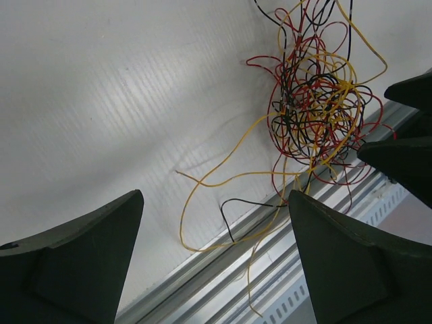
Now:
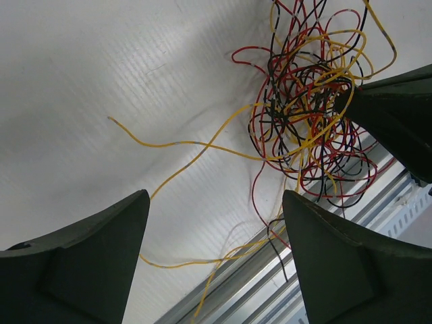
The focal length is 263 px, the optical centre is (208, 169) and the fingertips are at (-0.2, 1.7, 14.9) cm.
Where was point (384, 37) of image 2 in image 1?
[375, 55]
